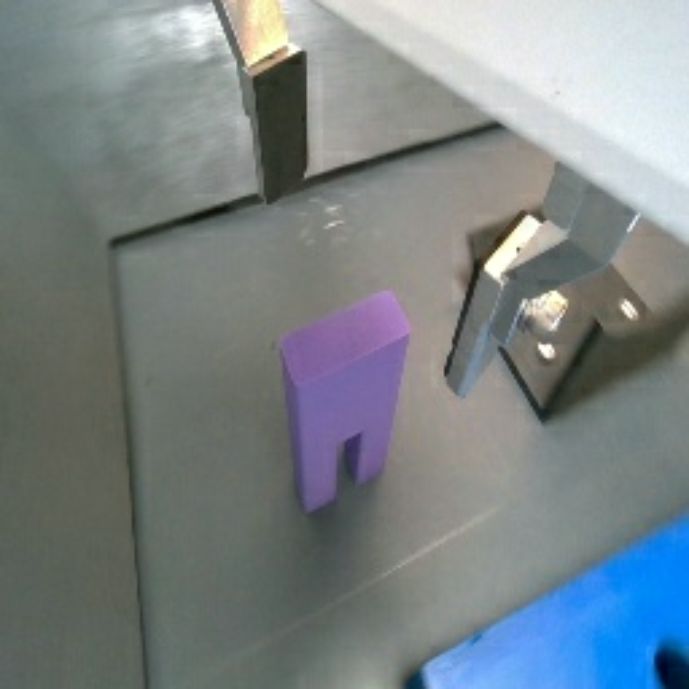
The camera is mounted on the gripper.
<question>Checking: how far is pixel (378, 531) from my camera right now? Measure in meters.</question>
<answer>0.239 meters</answer>
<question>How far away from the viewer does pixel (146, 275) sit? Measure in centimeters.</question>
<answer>32.4 centimeters</answer>
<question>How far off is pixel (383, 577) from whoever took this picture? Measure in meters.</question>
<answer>0.228 meters</answer>
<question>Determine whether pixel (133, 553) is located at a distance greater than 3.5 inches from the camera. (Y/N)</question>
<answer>Y</answer>
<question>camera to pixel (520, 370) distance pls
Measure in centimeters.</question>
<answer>28.4 centimeters</answer>
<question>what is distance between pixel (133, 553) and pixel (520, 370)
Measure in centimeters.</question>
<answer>25.1 centimeters</answer>
